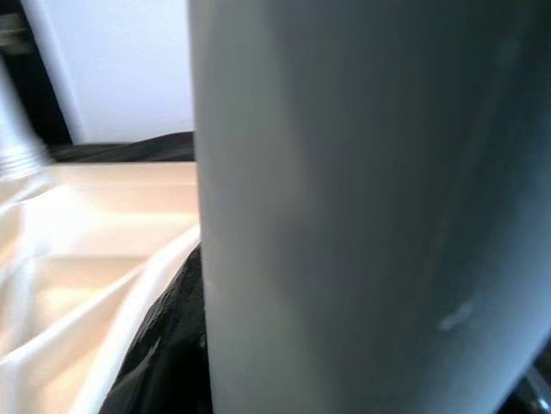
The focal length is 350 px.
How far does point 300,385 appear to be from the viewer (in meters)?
0.061

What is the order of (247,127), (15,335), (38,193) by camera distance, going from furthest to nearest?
(38,193) → (15,335) → (247,127)

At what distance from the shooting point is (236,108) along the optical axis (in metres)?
0.065

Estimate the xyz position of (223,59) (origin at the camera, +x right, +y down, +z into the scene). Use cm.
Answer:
(-1.0, -2.6, 6.2)

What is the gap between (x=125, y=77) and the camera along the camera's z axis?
1.703 feet

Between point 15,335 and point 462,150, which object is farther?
point 15,335

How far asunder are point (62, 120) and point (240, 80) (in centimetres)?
59.1

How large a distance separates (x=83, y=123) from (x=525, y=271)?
607mm

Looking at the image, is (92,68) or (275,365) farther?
(92,68)

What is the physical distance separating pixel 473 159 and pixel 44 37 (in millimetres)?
613

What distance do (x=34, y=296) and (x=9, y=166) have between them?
0.203 metres

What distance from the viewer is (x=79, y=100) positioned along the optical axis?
0.524 meters

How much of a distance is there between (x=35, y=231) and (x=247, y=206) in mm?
385

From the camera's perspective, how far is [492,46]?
0.040 meters

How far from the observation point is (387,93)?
44mm

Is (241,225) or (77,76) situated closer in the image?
(241,225)

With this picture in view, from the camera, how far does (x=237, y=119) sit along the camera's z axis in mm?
66

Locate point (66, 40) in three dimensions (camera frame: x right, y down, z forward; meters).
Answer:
(-0.300, -0.232, 0.493)

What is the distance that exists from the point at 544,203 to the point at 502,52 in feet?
0.070

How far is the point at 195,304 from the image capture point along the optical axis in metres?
0.064

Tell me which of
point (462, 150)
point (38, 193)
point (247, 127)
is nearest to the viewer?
point (462, 150)

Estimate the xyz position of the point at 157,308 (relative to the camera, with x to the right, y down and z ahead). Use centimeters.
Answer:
(-2.4, 2.1, 7.0)

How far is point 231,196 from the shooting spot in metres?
0.072
